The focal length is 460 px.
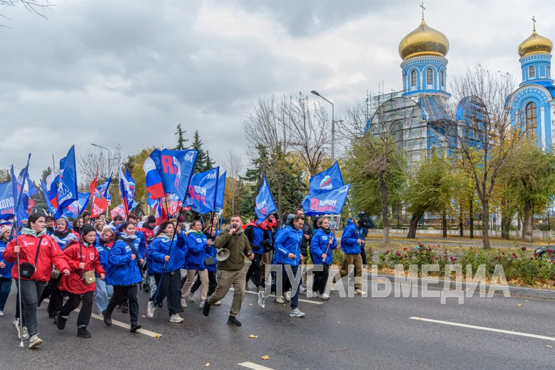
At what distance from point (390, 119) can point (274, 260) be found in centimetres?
2268

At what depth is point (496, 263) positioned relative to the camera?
11.0 m

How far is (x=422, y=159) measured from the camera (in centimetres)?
3447

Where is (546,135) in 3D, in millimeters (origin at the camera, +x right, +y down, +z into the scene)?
(26881, -4923, 45969)

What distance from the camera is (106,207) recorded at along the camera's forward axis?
16.2m

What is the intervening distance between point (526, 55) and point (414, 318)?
53.6 meters

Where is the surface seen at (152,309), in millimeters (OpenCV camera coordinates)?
(-2084, 2084, 7691)

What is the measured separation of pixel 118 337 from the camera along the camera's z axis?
6.52 meters

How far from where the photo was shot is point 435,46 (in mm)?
54562

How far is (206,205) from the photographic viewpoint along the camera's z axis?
28.9ft

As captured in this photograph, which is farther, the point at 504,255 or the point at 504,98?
the point at 504,98

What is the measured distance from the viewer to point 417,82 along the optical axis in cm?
5472

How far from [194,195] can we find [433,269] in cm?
653

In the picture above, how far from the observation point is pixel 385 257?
1336 cm

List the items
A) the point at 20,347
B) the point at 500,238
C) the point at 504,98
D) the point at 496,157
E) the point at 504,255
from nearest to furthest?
the point at 20,347, the point at 504,255, the point at 504,98, the point at 496,157, the point at 500,238

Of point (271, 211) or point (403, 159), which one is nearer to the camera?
point (271, 211)

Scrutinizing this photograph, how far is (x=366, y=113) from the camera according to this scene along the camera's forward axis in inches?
1014

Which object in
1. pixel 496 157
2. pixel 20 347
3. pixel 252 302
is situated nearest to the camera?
pixel 20 347

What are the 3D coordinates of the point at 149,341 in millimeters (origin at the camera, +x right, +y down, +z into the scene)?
(-1758, 2146, 6324)

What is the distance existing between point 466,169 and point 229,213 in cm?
2982

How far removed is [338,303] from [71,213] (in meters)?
8.31

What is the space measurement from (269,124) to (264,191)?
16895 mm

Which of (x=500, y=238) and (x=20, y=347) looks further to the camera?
(x=500, y=238)
